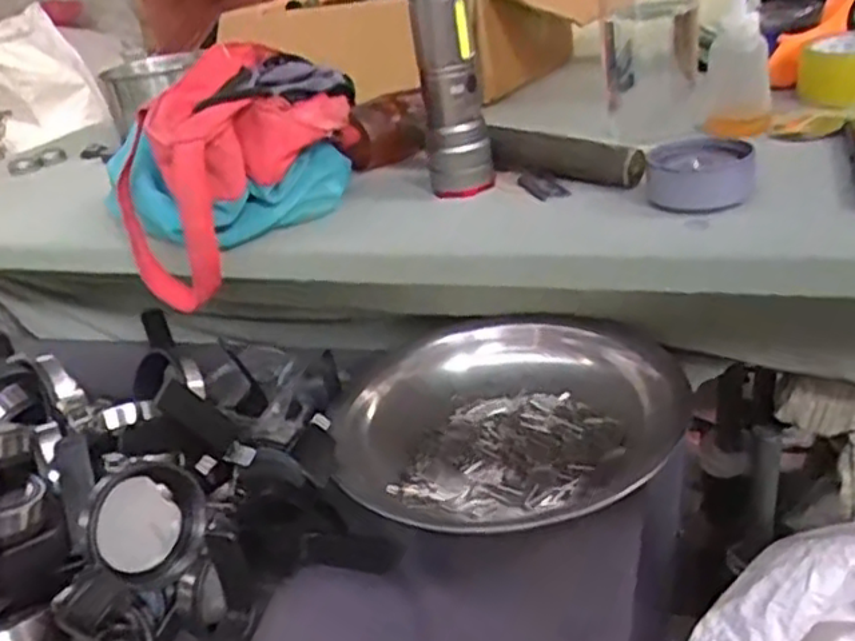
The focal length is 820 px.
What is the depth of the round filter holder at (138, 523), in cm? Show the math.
Opposite edges: (145, 459), (146, 588)
Physical size ≈ 7.9 cm
Size in pixels = √((146 − 145)² + (588 − 459)²) = 129 px
Distance from the camera = focal length × physical size ÷ size in pixels = 820 × 7.9 ÷ 129 = 50.2 cm
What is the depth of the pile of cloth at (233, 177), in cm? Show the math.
Opposite edges: (130, 248), (353, 83)
Physical size ≈ 21.3 cm
Size in pixels = √((353 − 130)² + (248 − 83)²) = 277 px
Distance from the camera = focal length × physical size ÷ size in pixels = 820 × 21.3 ÷ 277 = 63.1 cm
